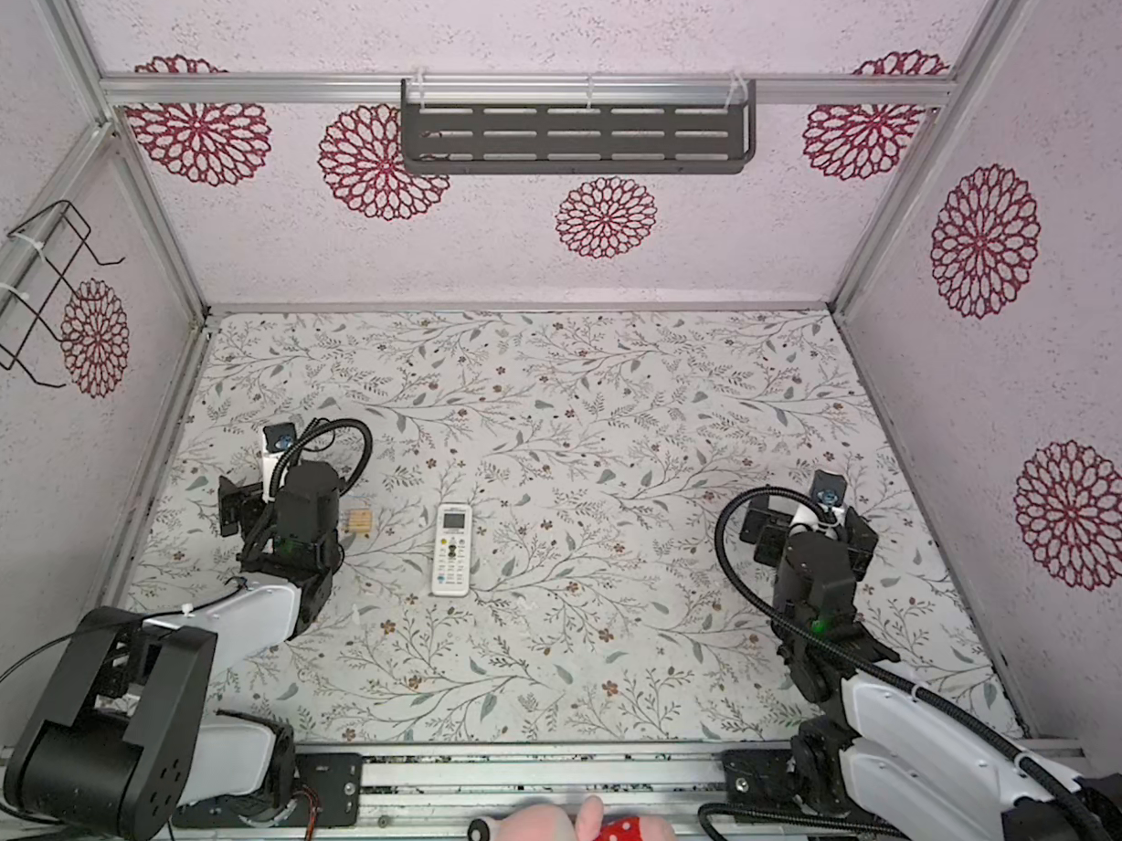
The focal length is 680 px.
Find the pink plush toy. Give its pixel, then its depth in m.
(531, 831), 0.674 m
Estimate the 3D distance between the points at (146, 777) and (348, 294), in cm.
93.0
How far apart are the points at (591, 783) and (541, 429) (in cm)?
48.4
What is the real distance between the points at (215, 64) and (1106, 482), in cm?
120.6
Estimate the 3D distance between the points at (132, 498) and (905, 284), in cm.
128.1
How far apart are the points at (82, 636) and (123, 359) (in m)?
0.684
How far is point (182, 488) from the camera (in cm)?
100.4
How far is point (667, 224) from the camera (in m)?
1.160
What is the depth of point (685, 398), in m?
1.108
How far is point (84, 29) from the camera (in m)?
0.894
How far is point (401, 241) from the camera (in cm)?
117.4
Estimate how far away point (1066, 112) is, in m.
0.799
